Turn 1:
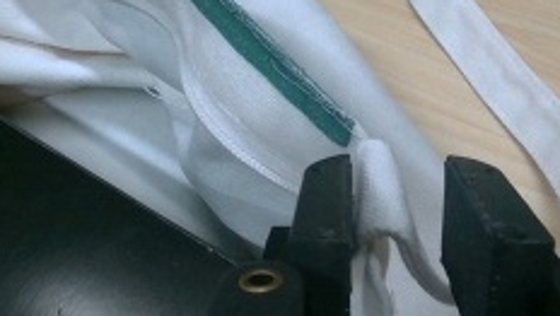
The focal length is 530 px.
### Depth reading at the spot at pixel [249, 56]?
The spot at pixel [249, 56] sits about 13.2 cm away.

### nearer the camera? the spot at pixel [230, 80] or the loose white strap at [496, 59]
Looks like the spot at pixel [230, 80].

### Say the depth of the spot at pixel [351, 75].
Close to 20.2 cm.

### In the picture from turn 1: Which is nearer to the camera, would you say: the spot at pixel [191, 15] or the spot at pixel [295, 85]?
The spot at pixel [295, 85] is nearer the lens.

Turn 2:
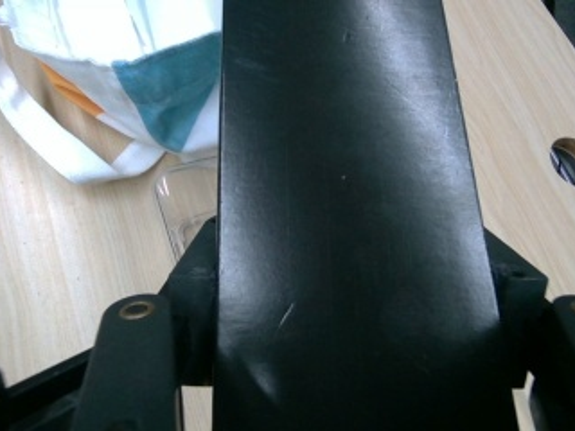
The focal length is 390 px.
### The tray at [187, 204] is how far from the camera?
Depth: 27.1 cm.

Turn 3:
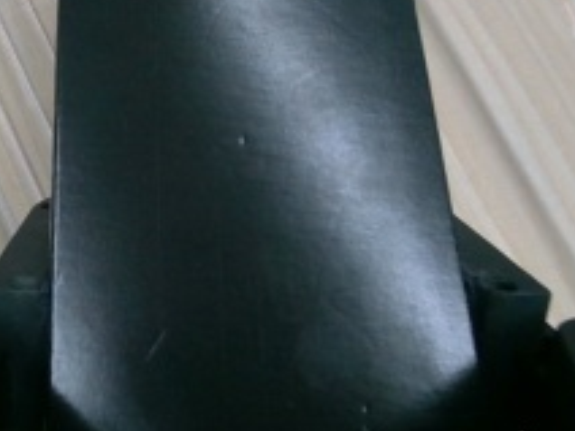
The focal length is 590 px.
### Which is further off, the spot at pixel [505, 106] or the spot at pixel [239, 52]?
The spot at pixel [505, 106] is more distant.

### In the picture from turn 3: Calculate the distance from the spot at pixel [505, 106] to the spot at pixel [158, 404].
18.2 cm or so.

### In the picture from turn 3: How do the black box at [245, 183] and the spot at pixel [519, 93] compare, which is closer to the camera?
That would be the black box at [245, 183].

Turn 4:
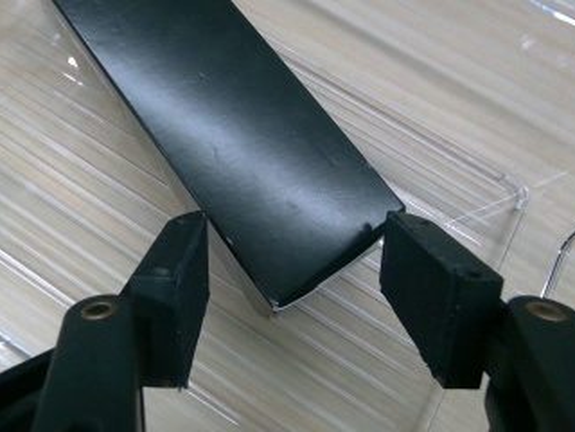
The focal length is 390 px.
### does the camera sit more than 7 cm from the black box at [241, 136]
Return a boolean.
true

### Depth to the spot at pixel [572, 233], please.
Roughly 18.8 cm from the viewpoint.

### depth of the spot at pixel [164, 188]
Maybe 16.8 cm.

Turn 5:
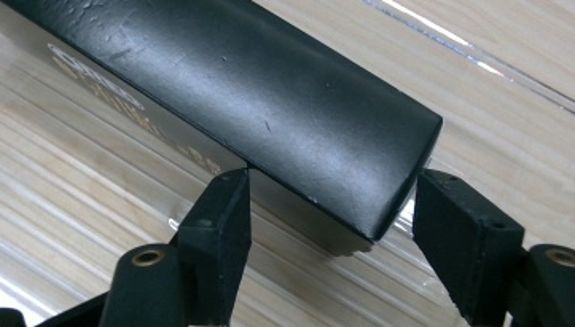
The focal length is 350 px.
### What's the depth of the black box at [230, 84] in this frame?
I'd say 10.7 cm.

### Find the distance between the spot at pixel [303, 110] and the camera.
The camera is 9.5 cm from the spot at pixel [303, 110].

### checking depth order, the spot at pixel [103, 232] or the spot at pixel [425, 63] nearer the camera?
Pretty sure it's the spot at pixel [103, 232].

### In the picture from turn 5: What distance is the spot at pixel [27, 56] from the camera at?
Maybe 17.2 cm.

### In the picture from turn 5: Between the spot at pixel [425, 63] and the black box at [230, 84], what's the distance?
Roughly 13.1 cm in a straight line.

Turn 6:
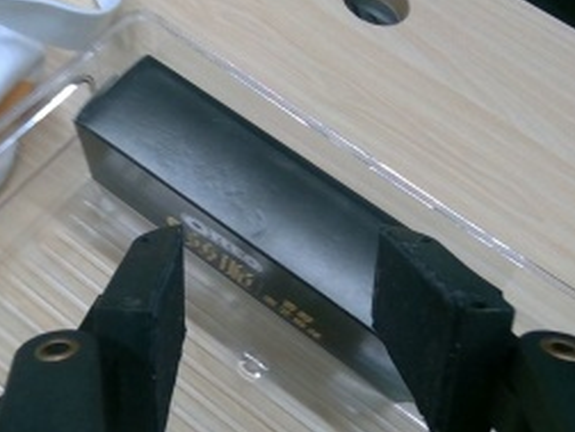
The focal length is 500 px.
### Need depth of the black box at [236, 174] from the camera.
20.3 cm.

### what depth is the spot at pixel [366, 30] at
About 34.8 cm.

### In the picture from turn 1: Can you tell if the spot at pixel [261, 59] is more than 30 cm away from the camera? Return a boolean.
false

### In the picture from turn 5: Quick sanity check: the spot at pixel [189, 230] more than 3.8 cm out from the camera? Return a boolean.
true

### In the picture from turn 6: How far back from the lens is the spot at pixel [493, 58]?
Close to 36.2 cm.

